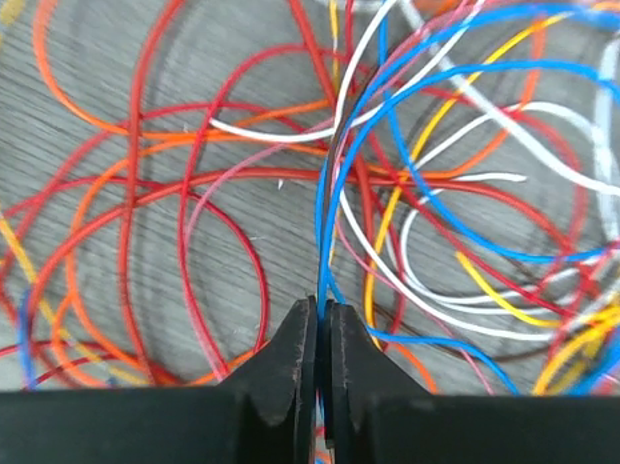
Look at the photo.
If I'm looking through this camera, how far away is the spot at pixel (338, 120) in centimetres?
15.7 cm
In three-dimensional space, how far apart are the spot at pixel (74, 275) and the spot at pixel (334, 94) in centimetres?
10.5 cm
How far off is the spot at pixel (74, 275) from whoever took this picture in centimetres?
17.9 cm
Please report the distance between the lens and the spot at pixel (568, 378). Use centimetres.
17.4 cm
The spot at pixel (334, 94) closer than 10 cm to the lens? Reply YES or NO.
NO
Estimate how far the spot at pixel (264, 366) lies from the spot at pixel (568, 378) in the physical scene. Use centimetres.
12.9 cm
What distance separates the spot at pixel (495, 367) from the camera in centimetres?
17.4 cm
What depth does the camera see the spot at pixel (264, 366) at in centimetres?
9.5 cm
